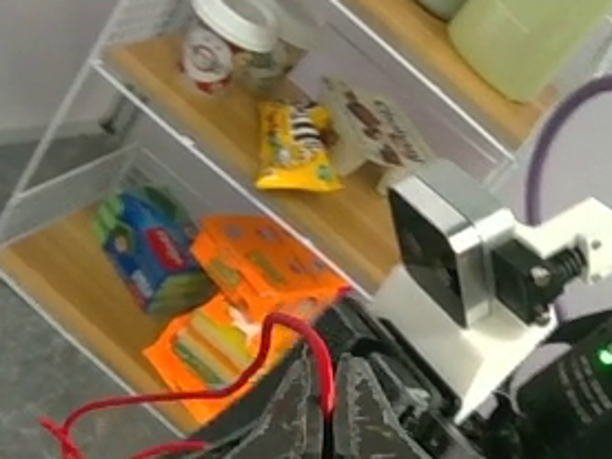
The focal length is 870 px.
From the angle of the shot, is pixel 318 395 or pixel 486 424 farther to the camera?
pixel 486 424

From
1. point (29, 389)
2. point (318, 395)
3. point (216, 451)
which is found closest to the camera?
point (318, 395)

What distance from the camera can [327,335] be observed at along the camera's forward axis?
28.7 cm

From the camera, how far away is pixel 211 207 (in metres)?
0.922

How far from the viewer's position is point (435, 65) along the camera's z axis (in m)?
0.594

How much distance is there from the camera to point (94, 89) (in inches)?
40.64

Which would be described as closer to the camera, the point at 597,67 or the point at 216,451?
the point at 216,451

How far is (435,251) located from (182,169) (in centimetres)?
68.5

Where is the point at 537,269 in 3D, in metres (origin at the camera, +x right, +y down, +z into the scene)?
(0.069, 0.012, 0.255)

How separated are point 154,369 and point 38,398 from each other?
4.50 inches

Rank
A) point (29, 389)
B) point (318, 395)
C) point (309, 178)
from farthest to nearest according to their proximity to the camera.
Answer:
point (29, 389) → point (309, 178) → point (318, 395)

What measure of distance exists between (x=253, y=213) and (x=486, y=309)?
643mm

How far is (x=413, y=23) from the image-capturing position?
0.623 m

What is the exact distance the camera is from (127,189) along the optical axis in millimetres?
880

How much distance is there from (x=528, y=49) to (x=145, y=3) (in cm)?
37.0

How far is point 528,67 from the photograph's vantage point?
2.011ft

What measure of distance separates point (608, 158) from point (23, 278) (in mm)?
544

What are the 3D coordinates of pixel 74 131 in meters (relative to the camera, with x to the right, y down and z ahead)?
(-0.257, -0.108, 0.983)

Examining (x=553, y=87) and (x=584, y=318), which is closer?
(x=584, y=318)

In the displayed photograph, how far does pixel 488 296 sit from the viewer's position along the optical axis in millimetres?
272

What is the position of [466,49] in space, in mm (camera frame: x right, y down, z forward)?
(116, -129, 628)

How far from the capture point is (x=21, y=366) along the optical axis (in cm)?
75.0

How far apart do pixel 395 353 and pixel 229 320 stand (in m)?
0.510
